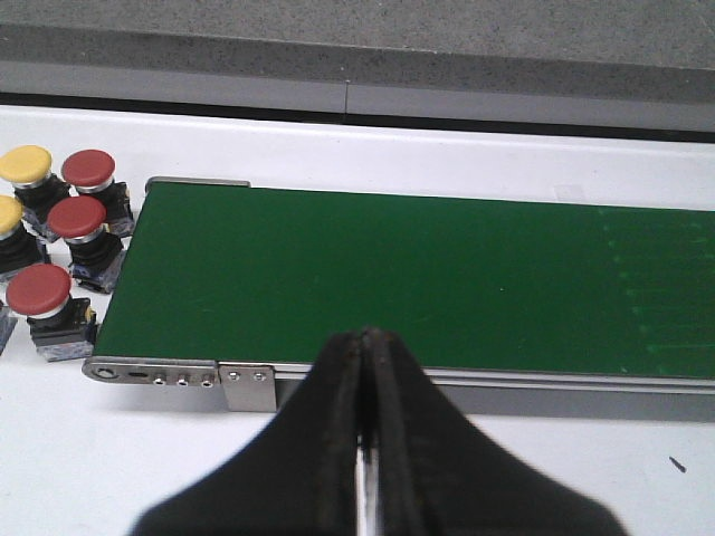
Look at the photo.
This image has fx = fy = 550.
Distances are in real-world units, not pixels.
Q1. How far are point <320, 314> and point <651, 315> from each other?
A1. 22.7 centimetres.

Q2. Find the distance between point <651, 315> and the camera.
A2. 37.9 centimetres.

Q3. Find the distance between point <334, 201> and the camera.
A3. 42.6 centimetres.

